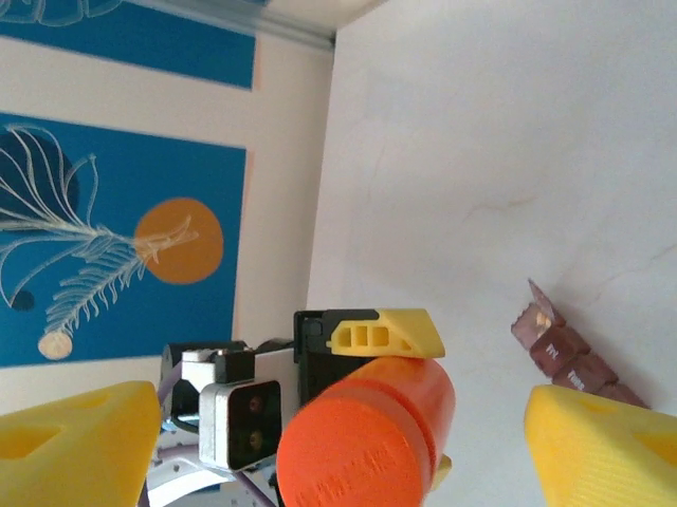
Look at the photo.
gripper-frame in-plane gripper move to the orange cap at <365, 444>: 0.8 centimeters to the right, 3.9 centimeters down
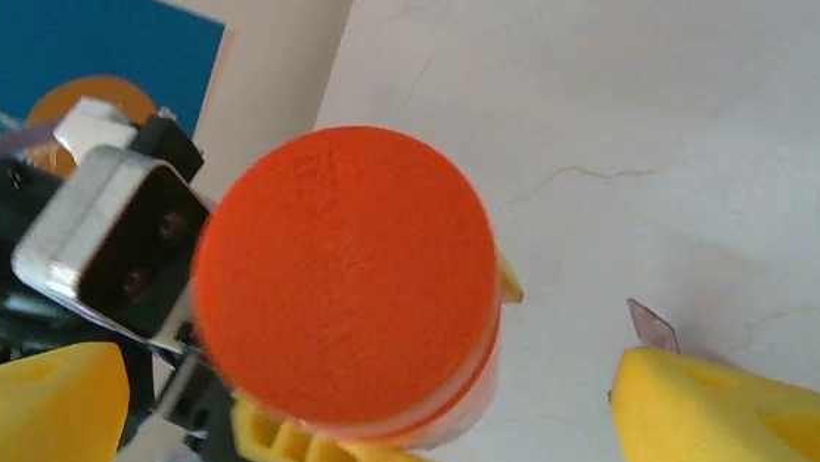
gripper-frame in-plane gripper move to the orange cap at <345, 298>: 0.4 centimeters to the left, 1.7 centimeters up
